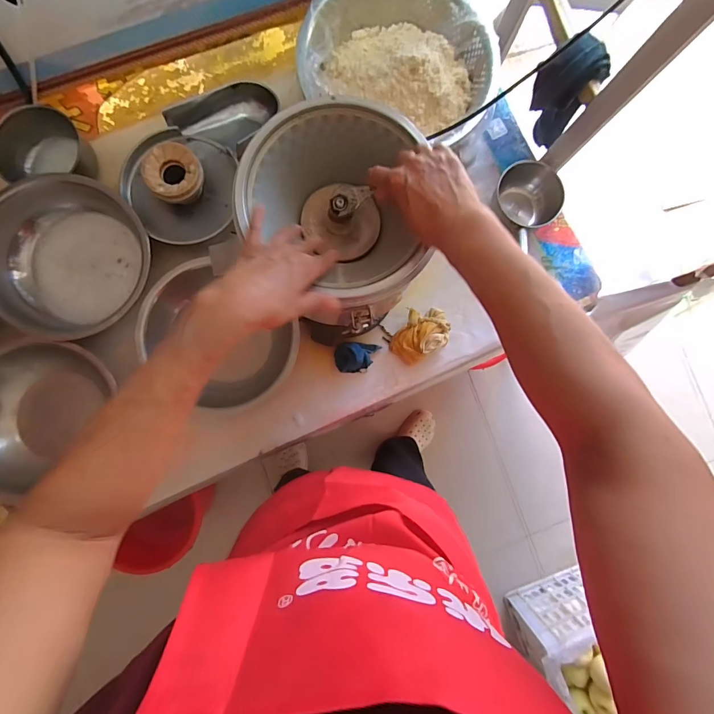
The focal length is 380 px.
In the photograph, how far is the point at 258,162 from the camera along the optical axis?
43.2 cm

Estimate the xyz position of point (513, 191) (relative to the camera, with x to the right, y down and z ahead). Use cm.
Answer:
(35.0, -37.0, 84.2)

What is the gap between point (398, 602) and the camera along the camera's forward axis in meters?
0.227

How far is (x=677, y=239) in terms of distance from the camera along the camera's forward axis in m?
1.346

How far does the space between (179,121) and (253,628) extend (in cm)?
94.4

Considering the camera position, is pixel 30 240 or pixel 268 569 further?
pixel 30 240

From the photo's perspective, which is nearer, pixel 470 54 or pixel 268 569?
pixel 268 569

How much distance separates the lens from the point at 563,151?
806 mm

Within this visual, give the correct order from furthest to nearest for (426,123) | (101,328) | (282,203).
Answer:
(426,123) > (101,328) > (282,203)

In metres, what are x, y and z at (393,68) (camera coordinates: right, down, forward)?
(0.075, -0.601, 0.787)

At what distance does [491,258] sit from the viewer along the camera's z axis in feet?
1.060

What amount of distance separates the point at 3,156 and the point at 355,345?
82.4cm

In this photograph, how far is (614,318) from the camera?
2.464 feet

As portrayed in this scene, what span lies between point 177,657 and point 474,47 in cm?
108.3

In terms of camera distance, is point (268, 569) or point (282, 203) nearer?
point (268, 569)

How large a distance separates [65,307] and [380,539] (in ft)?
2.605

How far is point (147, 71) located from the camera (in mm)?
823

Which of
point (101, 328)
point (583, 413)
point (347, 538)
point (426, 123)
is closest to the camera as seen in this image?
point (583, 413)

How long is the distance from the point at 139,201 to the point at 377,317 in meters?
0.554

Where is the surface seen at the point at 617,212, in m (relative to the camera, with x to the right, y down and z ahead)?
(1.082, -0.600, 1.569)

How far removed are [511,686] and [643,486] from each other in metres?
0.125

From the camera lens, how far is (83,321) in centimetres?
78.0

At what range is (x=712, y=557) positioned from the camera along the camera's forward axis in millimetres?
179
